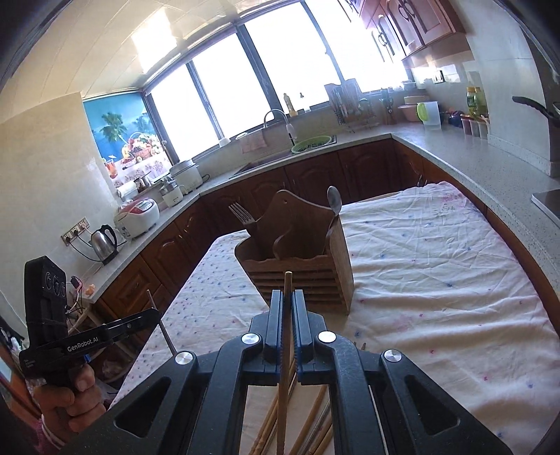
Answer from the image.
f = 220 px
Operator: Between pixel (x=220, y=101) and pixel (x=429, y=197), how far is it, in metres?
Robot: about 2.133 metres
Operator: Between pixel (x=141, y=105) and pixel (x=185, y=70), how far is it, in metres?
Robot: about 0.660 metres
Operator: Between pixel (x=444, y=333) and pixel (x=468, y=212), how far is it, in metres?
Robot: about 0.318 metres
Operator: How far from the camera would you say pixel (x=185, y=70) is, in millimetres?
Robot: about 1592 millimetres
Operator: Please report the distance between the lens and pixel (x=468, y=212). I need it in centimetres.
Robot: about 35.5 centimetres
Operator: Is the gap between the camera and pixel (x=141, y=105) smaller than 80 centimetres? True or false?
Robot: false
